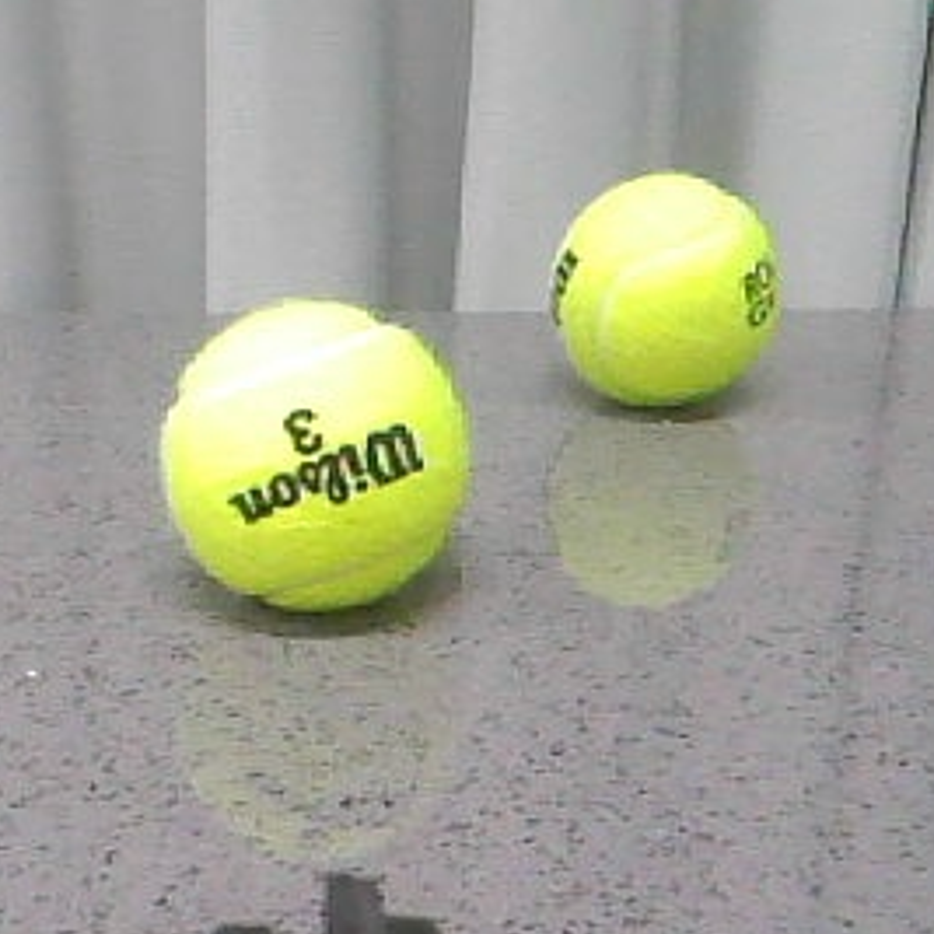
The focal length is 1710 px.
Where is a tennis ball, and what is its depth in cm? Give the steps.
Location: (666, 271)
Edge pixels: (664, 173), (664, 404)
Size in the image = 404 - 173 = 231 px
Real size ~ 6.7 cm
Distance = focal length * real size / size in the image = 1710 * 6.7 / 231 = 49.6 cm
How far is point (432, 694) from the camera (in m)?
0.352
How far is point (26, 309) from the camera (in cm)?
65.6
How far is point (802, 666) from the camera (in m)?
0.358
